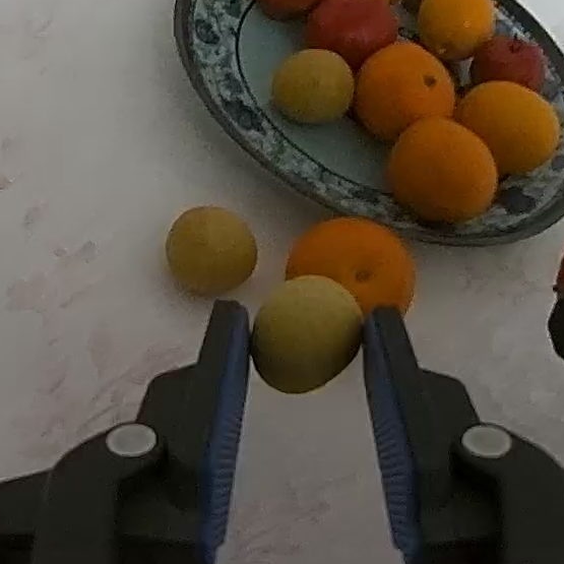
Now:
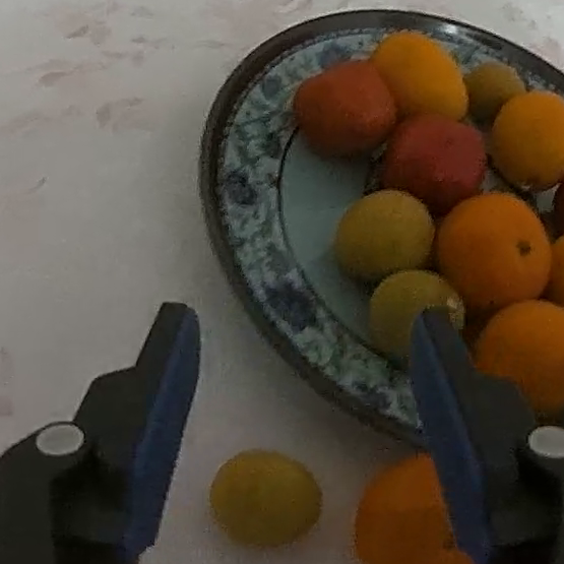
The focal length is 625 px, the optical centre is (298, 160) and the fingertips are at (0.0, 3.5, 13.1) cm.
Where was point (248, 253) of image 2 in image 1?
[209, 73]
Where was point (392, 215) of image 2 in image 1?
[322, 69]
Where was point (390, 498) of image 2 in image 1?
[318, 247]
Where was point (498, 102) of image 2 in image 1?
out of view
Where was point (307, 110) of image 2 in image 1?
out of view
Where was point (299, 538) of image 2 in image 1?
[238, 286]
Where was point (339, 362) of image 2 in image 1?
[279, 156]
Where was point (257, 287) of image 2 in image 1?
[215, 96]
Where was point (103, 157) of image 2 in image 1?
[98, 9]
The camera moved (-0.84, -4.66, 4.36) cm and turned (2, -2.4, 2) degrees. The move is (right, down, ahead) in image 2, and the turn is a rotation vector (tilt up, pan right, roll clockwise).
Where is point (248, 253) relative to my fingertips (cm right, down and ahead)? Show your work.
Same point in image 1: (209, 73)
Lens distortion: small
With the camera's turn undone = (209, 73) rotated by (-2, 2.4, -2) degrees = (233, 98)
Parallax in y = 98 − 253 = -155 px
Pixels from centre = 98 − 160 = -62 px
Depth = (focal length × move down − pixels from centre × move ahead) / parallax = (625 × (-4.66) − (-62) × 4.36) / (-155) = (-2912.5 − (-270.32)) / (-155) = -2642.18 / (-155) = 17.0 cm
Right of the camera = (x − centre x) × depth / focal length = (248 − 298) × 17.0 / 625 = -1.4 cm
Down from the camera = (y − centre y) × depth / focal length = (253 − 160) × 17.0 / 625 = 2.5 cm
Offset = (right, down, depth) − fingertips = (-1.4, 2.5, 17.0) − (0.0, 3.5, 13.1) = (-1.4, -1.0, 3.9) cm
Between the fingers? no
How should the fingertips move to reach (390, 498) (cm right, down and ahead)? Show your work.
Same point in image 1: (318, 247)
Lens distortion: too large to triangulate
Estimated depth ≈ 12.0 cm
Right of the camera ≈ 2.0 cm
Down from the camera ≈ 7.3 cm
Offset = (right, down, depth) − fingertips = (2.0, 7.3, 12.0) − (0.0, 3.5, 13.1) = (2.0, 3.8, -1.1) cm
Between the fingers? no
